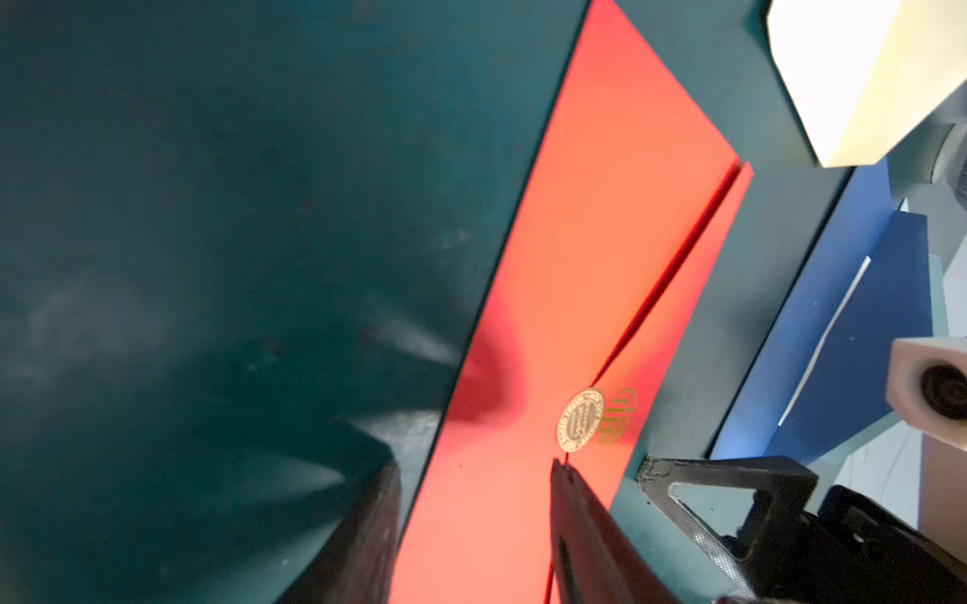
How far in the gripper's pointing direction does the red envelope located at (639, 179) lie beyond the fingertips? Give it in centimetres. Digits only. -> 5.3
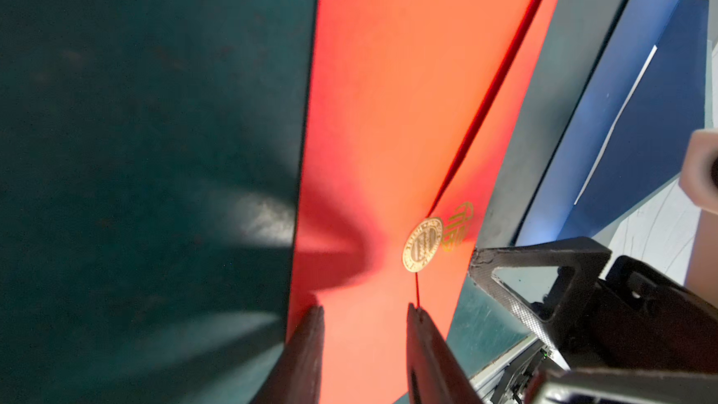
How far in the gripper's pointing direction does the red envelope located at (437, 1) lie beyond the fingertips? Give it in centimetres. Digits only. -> 3.0
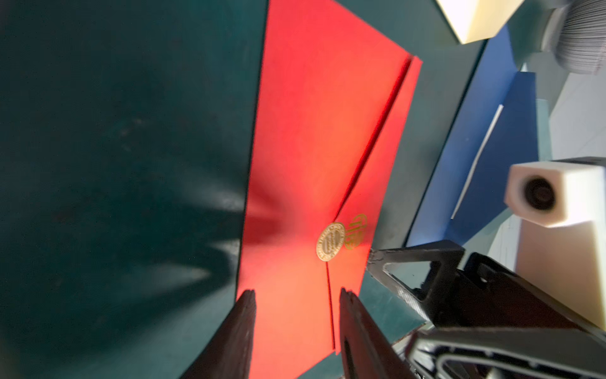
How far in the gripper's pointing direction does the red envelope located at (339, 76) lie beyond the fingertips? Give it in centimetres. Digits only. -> 5.2
